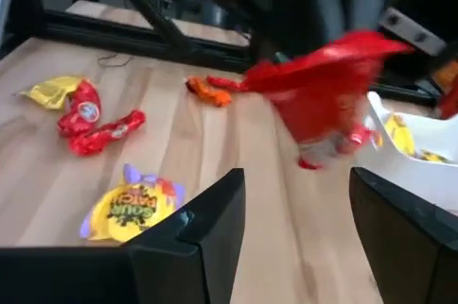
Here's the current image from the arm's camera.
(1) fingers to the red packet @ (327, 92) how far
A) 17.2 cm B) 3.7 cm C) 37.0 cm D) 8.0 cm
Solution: B)
